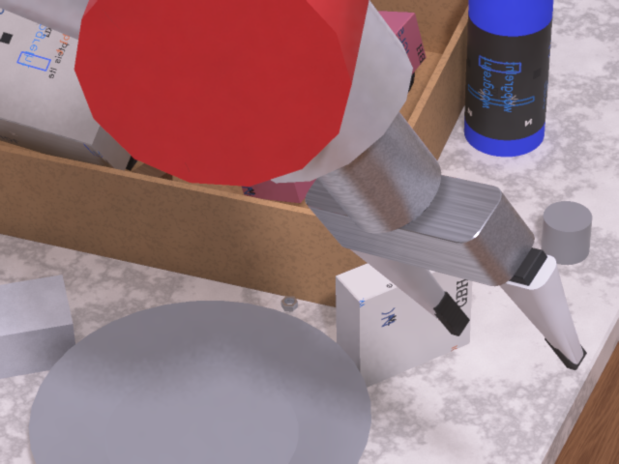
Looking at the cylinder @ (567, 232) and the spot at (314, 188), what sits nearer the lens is the spot at (314, 188).
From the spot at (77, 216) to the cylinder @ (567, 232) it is 0.3m.
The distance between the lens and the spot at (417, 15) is 1.5m.
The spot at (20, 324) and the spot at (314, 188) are 0.4m apart.
